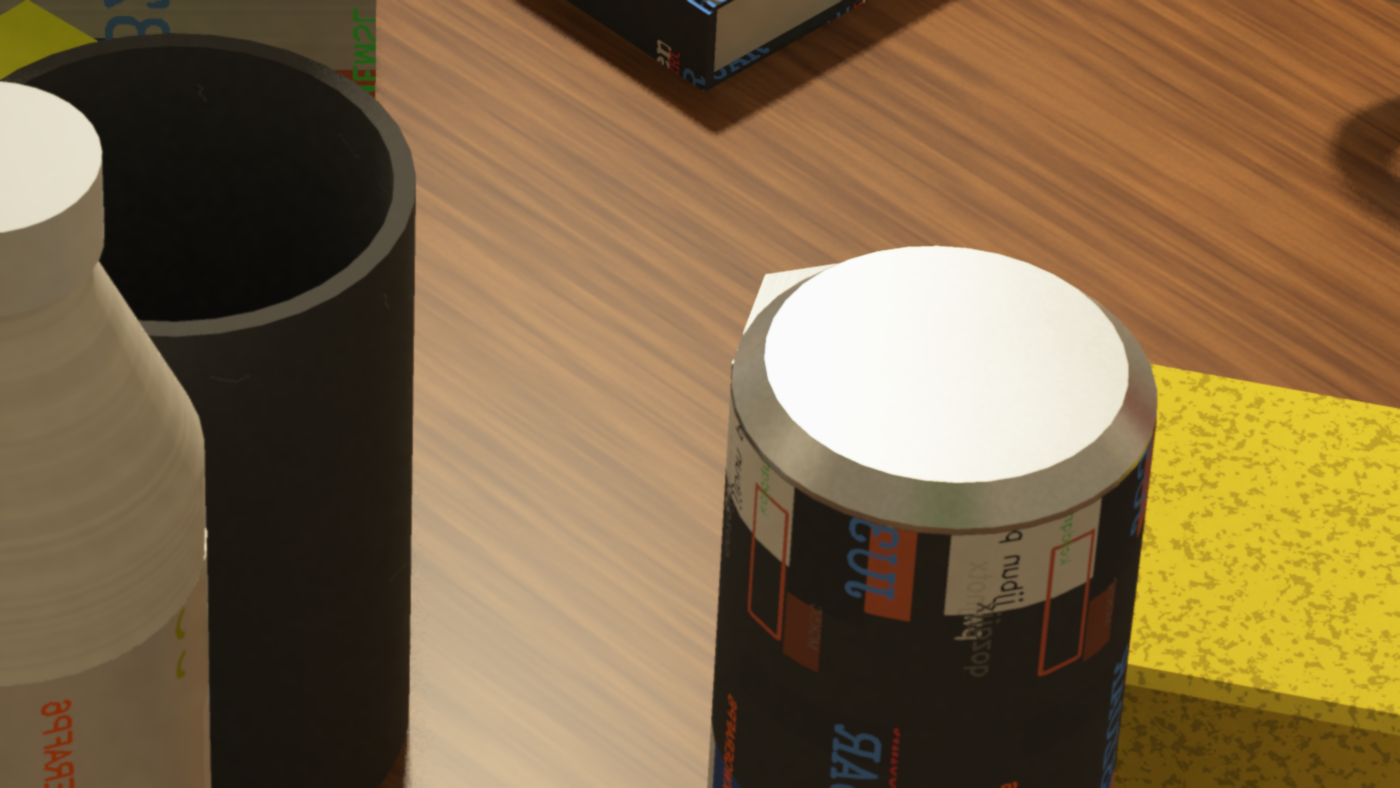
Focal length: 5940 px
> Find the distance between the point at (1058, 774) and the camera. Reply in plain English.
The camera is 0.752 m from the point at (1058, 774).
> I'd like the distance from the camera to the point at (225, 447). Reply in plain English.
0.800 m or so.
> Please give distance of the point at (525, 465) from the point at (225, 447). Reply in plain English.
They're about 0.125 m apart.
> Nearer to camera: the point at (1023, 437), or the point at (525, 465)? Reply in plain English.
The point at (1023, 437), it seems.
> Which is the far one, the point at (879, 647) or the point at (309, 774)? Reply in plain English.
The point at (309, 774), I'd say.
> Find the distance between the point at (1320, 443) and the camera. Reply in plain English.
It's roughly 0.868 m from the lens.
